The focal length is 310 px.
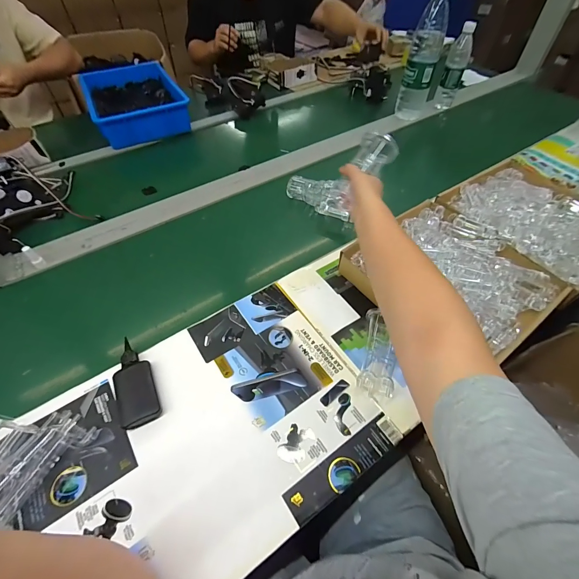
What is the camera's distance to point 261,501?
389 millimetres

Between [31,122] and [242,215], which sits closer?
[242,215]

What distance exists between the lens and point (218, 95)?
1085mm

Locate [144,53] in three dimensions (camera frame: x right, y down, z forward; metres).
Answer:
(-0.670, -1.094, 1.415)

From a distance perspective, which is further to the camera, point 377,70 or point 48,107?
point 48,107

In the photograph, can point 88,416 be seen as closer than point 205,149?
Yes

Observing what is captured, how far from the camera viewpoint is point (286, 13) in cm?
130.6

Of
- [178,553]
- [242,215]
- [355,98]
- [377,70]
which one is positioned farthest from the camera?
[355,98]

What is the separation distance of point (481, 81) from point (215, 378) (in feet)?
5.143

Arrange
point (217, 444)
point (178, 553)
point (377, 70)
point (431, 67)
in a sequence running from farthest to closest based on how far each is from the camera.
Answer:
point (377, 70) > point (431, 67) > point (217, 444) > point (178, 553)

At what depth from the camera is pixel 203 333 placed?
532 mm

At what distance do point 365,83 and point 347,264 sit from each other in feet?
2.906

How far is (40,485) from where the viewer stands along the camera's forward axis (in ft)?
1.279

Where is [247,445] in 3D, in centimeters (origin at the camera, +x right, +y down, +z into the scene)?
(-5.9, 21.9, 42.8)

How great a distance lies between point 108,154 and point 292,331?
0.795 metres

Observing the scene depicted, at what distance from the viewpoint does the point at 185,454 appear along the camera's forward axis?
42.2 cm

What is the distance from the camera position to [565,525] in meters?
0.163

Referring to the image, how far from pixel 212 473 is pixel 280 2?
1679 mm

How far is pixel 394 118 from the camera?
1.048m

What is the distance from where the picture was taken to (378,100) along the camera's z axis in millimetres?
1131

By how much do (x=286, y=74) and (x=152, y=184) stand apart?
0.660m

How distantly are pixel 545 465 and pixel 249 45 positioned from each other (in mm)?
1751

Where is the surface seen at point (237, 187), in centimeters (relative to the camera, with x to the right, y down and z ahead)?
(-14.3, -28.0, 83.9)
